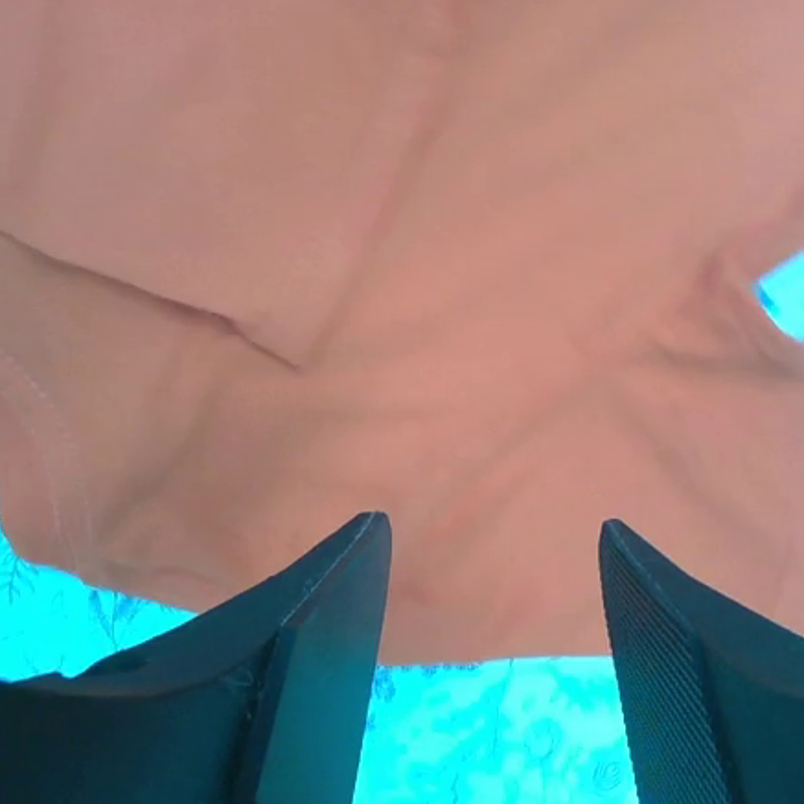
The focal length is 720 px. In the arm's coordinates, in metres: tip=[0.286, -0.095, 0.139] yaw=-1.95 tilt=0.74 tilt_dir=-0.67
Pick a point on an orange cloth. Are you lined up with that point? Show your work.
Orange cloth: at (282, 264)
Going straight down, the gripper lands at: (408, 437)
Error right in the picture: about -0.042 m
Error up in the picture: about 0.061 m
Picture right, in the arm's axes = (cos(yaw), sin(yaw)) = (cos(-1.95), sin(-1.95)) = (-0.370, -0.929)
Picture up, in the arm's axes = (-sin(yaw), cos(yaw)) = (0.929, -0.370)
Move = error right * picture right + error up * picture up = -0.042 * (-0.370, -0.929) + 0.061 * (0.929, -0.370) = (0.072, 0.016) m
Goal = tip + move = (0.286, -0.095) + (0.072, 0.016) = (0.358, -0.079) m
Length of the move = sqrt(0.072^2 + 0.016^2) = 0.074 m
Lined up (within 0.02 m)? 0.074 >= 0.02, so no
